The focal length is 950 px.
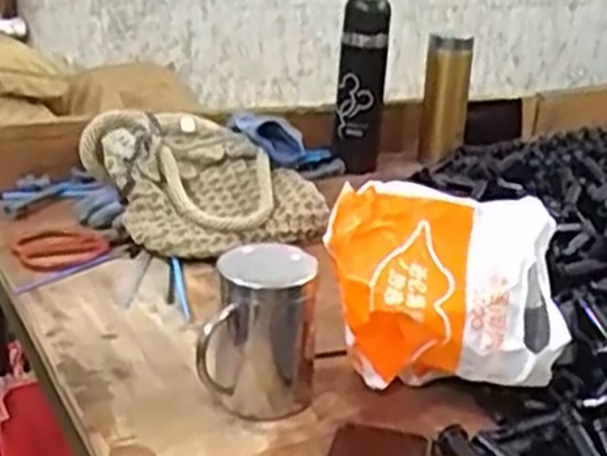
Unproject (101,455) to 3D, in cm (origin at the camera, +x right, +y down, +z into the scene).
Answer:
(-14.8, 16.7, 69.9)

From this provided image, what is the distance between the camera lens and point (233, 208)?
107.1cm

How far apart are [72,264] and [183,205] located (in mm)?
145

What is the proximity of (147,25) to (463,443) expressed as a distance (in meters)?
2.111

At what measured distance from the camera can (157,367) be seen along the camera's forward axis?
80.5 centimetres

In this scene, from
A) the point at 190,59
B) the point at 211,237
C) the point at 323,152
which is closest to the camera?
the point at 211,237

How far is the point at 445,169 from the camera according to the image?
1.227 metres

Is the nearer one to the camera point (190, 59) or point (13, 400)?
point (13, 400)

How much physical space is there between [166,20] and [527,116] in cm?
144.6

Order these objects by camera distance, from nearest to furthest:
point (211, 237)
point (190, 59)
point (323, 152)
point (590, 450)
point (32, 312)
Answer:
point (590, 450), point (32, 312), point (211, 237), point (323, 152), point (190, 59)

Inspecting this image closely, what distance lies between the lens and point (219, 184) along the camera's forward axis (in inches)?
42.18

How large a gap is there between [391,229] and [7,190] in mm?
559

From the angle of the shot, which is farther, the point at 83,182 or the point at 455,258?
the point at 83,182

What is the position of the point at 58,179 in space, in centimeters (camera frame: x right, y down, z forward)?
(-28.8, -5.7, 113.0)

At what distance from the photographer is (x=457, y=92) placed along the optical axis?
4.125 feet

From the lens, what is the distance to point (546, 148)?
118.1 centimetres

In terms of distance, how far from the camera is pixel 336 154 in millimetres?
1270

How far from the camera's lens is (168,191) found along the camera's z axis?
1.046m

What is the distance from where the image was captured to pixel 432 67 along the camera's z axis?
1.246 meters

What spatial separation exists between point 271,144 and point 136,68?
55.49 inches

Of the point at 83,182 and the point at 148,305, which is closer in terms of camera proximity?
the point at 148,305

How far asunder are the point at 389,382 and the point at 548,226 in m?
0.180

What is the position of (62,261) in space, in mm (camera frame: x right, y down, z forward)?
(-246, 35, 980)
